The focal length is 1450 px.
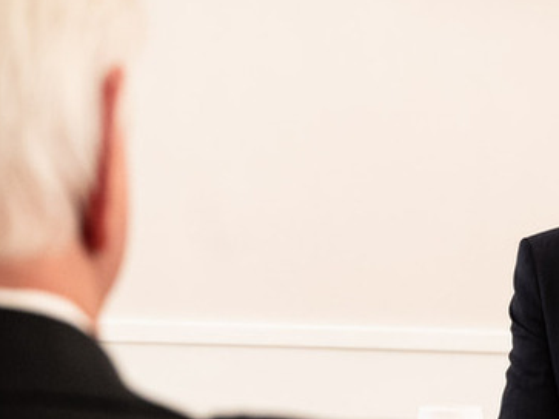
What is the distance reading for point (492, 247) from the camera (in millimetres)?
4221

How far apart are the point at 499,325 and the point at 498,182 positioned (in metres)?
0.42

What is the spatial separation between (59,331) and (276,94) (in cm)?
364

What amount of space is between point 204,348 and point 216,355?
0.14 ft

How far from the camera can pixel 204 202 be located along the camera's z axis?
4477 millimetres

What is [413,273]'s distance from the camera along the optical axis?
4.28 m

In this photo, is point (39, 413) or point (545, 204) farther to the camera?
point (545, 204)

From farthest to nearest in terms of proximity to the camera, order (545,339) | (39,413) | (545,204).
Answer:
1. (545,204)
2. (545,339)
3. (39,413)

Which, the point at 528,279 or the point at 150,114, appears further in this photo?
the point at 150,114

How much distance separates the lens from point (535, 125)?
13.7 ft

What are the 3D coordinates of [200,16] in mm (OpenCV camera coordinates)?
(-235, -587, 4488)

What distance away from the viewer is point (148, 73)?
4.51m

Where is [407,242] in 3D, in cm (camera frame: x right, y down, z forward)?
(38, 10, 430)

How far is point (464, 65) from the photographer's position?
4252mm

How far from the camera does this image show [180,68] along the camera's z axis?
4.51 meters

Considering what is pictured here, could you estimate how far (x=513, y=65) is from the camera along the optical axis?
421 centimetres

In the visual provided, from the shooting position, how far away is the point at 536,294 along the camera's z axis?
116 inches

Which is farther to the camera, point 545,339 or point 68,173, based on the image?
point 545,339

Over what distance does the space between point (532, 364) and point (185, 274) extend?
5.82ft

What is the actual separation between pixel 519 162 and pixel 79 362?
3.51m

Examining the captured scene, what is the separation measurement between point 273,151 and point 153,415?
364 cm

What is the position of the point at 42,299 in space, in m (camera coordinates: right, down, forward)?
(-0.13, 0.05, 0.80)

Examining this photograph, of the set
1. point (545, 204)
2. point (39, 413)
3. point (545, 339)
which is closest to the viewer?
point (39, 413)
